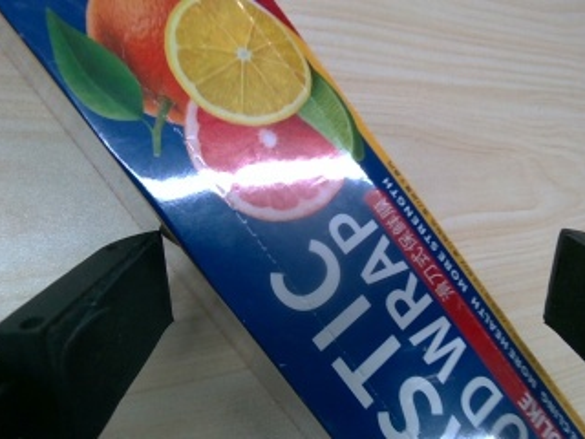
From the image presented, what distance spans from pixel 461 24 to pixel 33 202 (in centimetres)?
19.2

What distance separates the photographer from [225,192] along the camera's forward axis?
7.6 cm

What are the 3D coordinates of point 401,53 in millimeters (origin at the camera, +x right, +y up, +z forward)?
(48, 72, 170)

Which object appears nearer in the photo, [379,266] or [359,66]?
[379,266]

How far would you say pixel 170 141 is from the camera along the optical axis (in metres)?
0.076

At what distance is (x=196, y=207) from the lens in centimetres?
7.5

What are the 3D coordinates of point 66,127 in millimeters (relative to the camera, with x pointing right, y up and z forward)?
(-67, 27, 121)

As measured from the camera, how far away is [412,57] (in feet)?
0.564

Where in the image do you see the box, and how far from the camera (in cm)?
(333,229), 8.0 cm

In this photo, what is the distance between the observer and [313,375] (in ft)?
0.245

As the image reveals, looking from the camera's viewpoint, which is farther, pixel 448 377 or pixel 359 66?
pixel 359 66

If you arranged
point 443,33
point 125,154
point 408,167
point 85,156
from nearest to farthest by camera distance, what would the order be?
point 125,154
point 85,156
point 408,167
point 443,33

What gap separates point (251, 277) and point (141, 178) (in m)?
0.026

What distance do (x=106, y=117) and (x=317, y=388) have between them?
0.207 ft

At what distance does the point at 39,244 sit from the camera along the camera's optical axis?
11.4 centimetres

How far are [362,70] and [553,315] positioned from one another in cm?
11.6

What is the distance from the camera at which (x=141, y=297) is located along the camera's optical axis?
0.263 ft

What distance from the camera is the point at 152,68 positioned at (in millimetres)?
77
